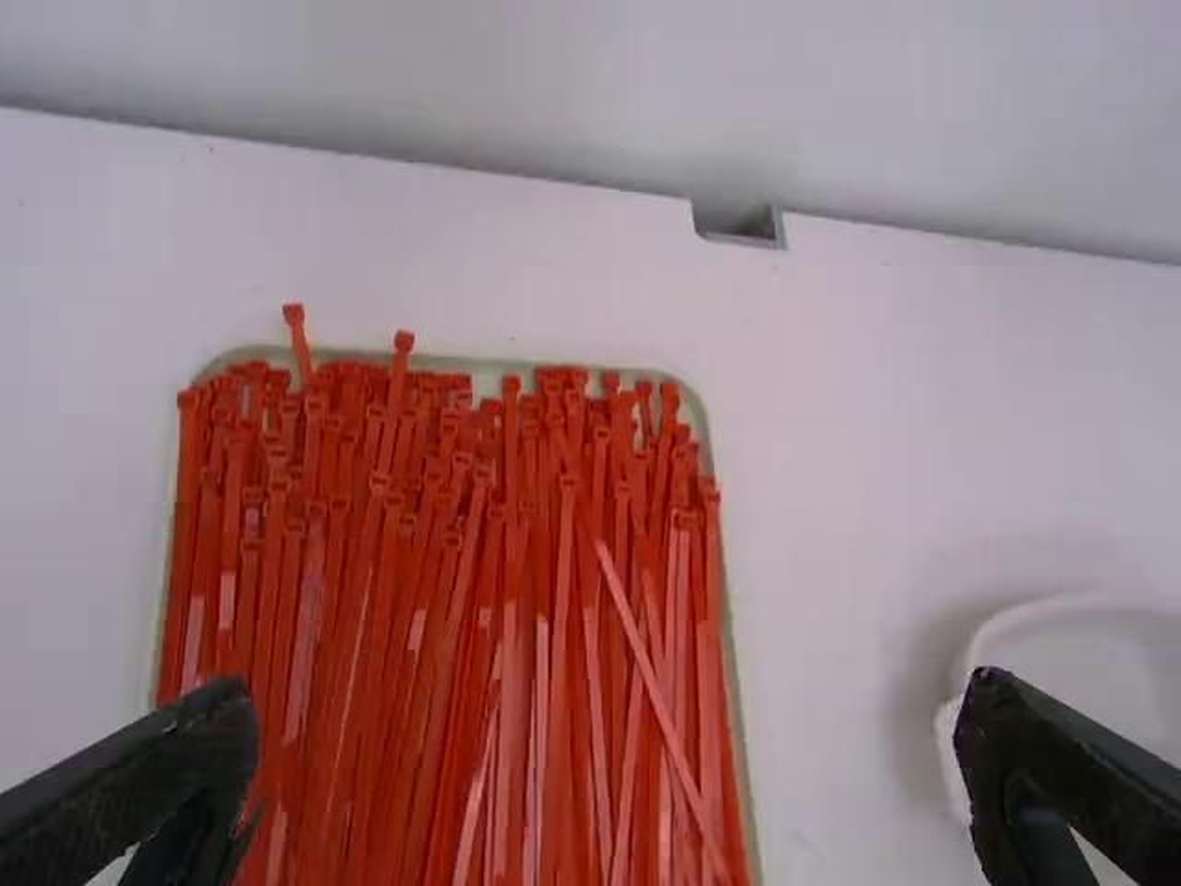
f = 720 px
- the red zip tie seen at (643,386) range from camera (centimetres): 40
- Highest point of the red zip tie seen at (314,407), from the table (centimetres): 2
